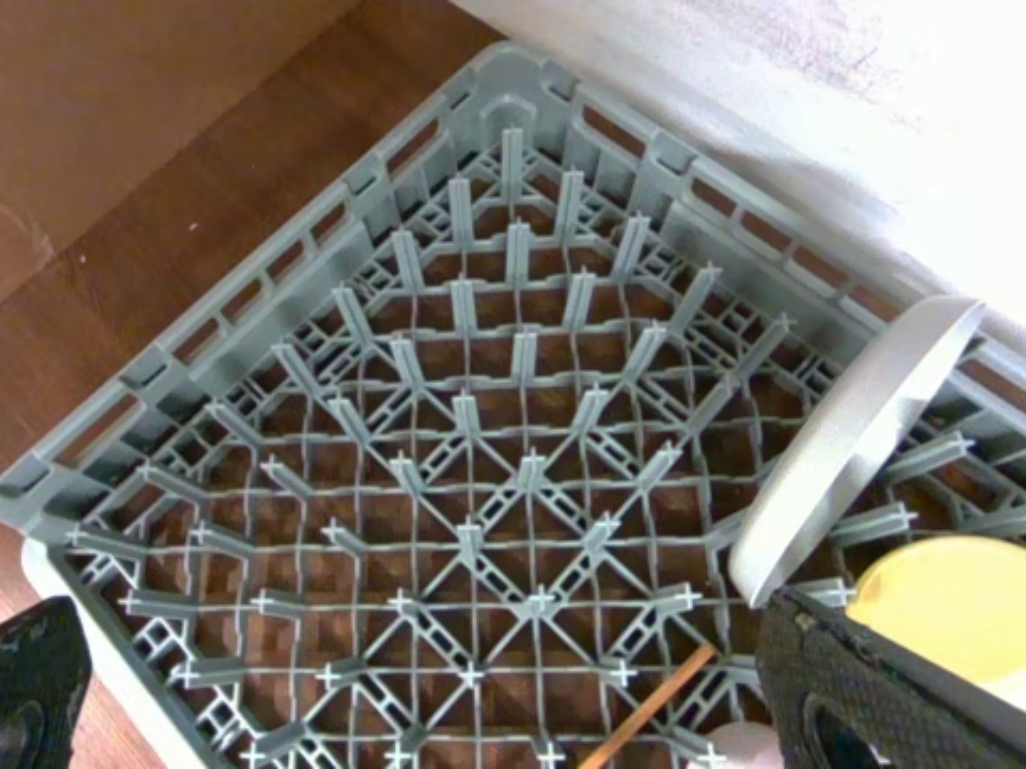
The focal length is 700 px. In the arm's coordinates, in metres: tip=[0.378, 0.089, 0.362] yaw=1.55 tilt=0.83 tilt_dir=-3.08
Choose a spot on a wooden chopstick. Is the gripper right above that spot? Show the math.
Wooden chopstick: at (667, 691)
Going straight down, the gripper lands at: (477, 652)
Gap right in the picture: about 0.109 m
Gap up in the picture: about -0.021 m
Picture right, in the arm's axes = (cos(yaw), sin(yaw)) = (cos(1.55), sin(1.55)) = (0.021, 1.000)
Picture up, in the arm's axes = (-sin(yaw), cos(yaw)) = (-1.000, 0.021)
Move = gap right * picture right + gap up * picture up = 0.109 * (0.021, 1.000) + (-0.021) * (-1.000, 0.021) = (0.023, 0.109) m
Goal = tip + move = (0.378, 0.089) + (0.023, 0.109) = (0.401, 0.198) m
Length of the move = sqrt(0.023^2 + 0.109^2) = 0.111 m
Lined up (within 0.02 m)? 0.111 >= 0.02, so no
